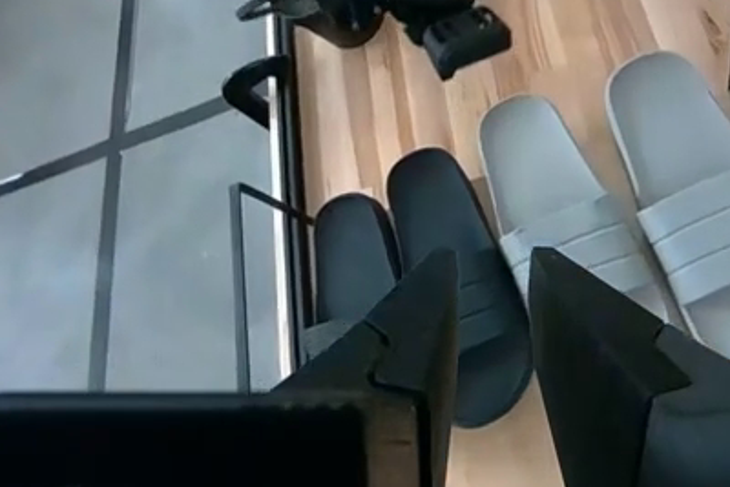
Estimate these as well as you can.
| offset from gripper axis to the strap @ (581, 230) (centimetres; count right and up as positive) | (+8.8, -13.6) |
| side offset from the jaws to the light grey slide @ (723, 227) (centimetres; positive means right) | +17.6 |
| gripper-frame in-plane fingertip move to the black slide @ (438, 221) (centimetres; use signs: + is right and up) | (-2.1, -16.3) |
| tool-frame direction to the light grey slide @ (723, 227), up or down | down |
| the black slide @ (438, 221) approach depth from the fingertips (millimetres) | 382 |
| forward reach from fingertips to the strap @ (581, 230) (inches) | 12.1 |
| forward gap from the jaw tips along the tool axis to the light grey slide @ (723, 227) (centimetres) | 27.1 |
